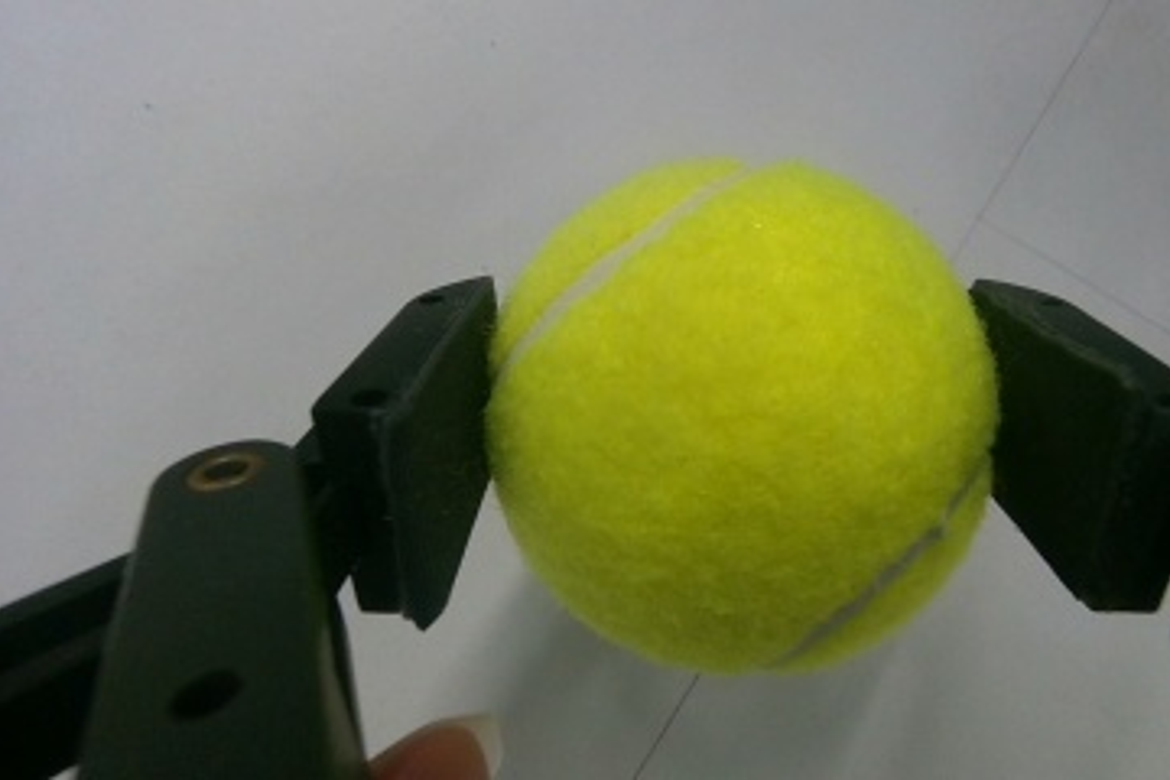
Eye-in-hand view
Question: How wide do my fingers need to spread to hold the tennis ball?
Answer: roughly 2.7 in

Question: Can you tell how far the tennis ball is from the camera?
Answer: roughly 3.1 in

